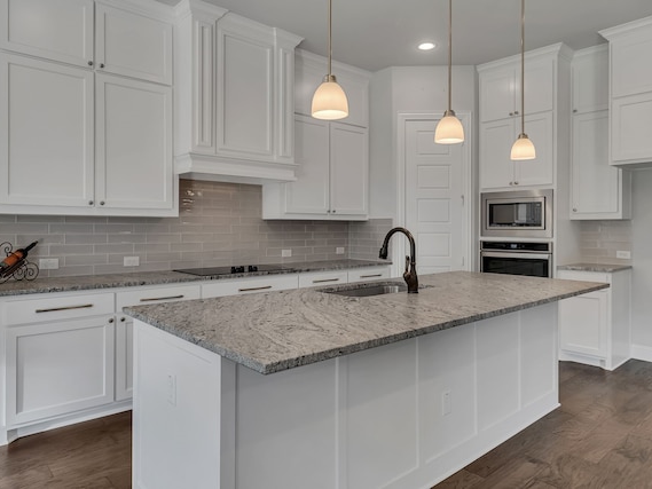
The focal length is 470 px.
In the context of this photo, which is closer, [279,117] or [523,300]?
[523,300]

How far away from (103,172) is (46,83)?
62cm

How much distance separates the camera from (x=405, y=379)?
6.86 ft

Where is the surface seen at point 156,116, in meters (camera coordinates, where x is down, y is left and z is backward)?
(-0.92, 1.22, -3.41)

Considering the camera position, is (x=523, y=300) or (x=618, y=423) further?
(x=618, y=423)

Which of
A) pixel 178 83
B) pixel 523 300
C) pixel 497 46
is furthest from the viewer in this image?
pixel 497 46

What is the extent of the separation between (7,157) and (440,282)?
2700 mm

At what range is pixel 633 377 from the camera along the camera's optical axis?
12.8 feet

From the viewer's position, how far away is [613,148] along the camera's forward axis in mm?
3970

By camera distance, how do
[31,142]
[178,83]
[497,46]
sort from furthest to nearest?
1. [497,46]
2. [178,83]
3. [31,142]

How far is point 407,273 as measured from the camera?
2.51m

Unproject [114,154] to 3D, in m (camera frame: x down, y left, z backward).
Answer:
(-0.61, 1.44, -3.21)

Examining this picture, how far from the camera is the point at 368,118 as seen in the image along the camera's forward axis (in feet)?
16.3

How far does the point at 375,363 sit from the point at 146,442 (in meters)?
1.01

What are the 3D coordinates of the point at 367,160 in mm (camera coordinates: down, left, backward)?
(-872, -429, -4952)

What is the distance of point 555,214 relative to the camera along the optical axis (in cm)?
427

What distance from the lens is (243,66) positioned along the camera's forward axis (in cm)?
376

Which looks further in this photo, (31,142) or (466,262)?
(466,262)

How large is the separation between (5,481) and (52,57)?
240 centimetres

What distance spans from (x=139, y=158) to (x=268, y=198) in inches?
51.4

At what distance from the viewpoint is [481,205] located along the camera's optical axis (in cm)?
475

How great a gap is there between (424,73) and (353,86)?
71 cm

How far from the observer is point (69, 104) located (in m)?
3.02
